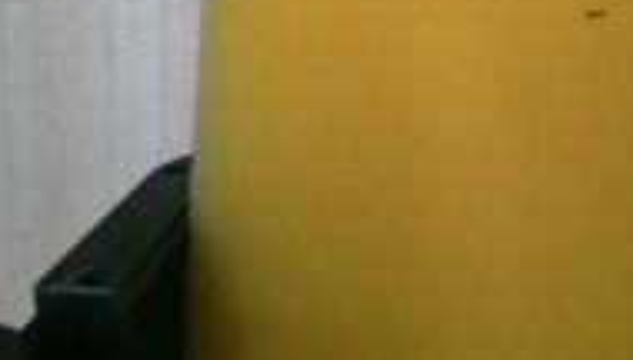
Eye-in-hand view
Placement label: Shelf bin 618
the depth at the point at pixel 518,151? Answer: 0.07m
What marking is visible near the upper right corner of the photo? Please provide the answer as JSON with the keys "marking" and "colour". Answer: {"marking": "short dash", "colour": "dark"}
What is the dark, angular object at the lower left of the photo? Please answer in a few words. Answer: Part of the gripper
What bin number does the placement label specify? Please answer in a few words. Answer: Bin 618
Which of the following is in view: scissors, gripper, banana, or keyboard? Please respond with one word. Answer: Gripper
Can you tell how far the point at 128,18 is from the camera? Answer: 0.12m
